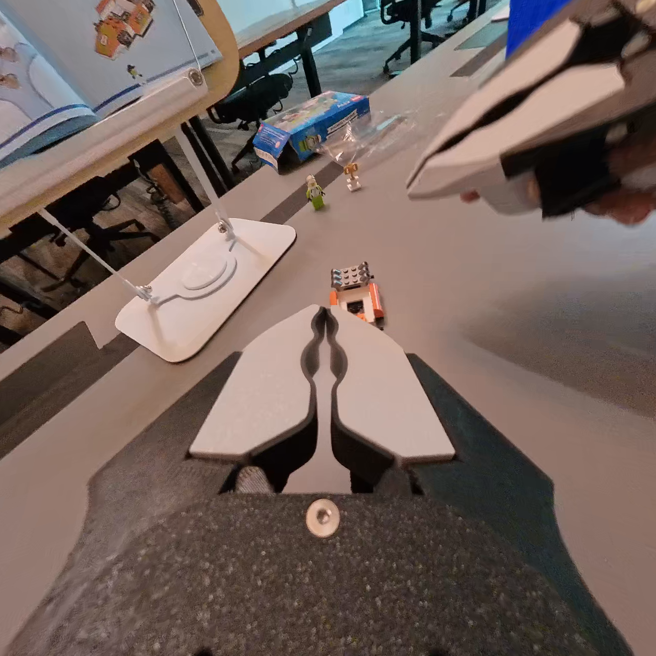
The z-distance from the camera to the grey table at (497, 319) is 22cm.
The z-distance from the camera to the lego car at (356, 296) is 26cm.
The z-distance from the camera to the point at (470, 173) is 14cm.
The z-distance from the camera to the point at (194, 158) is 31cm.
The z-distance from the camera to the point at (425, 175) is 16cm.
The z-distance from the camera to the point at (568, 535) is 14cm.
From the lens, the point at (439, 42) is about 278cm away.
